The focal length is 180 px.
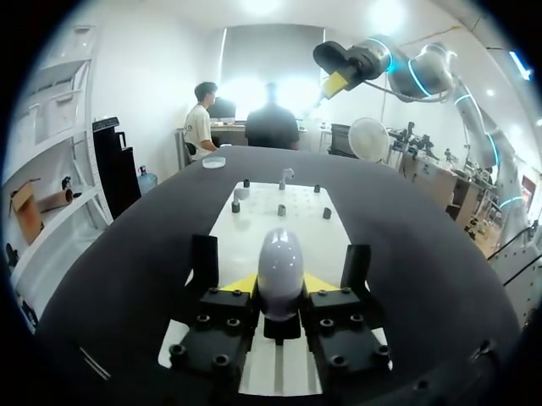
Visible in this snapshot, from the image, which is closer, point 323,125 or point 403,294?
point 403,294

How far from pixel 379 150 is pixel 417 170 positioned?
876mm

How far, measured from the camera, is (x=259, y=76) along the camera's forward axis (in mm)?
2134

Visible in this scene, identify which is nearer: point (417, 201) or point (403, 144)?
point (417, 201)

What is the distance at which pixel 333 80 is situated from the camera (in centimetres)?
20.2

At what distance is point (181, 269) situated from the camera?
0.144 metres

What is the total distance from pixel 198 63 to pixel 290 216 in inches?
119.69

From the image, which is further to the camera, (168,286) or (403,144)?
(403,144)

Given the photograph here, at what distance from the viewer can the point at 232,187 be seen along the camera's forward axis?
12.32 inches

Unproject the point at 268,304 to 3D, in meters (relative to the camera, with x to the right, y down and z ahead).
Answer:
(-0.005, 0.050, 0.083)

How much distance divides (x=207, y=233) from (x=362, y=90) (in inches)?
113.66

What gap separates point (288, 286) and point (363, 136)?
1.334 m

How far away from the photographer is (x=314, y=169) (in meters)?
0.442

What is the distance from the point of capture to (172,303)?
4.38 inches

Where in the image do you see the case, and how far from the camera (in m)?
[279,269], 0.079 m

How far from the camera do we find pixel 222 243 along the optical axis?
0.573 feet

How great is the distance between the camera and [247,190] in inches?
11.35

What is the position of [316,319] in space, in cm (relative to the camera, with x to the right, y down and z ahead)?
(1.6, 4.9, 6.5)
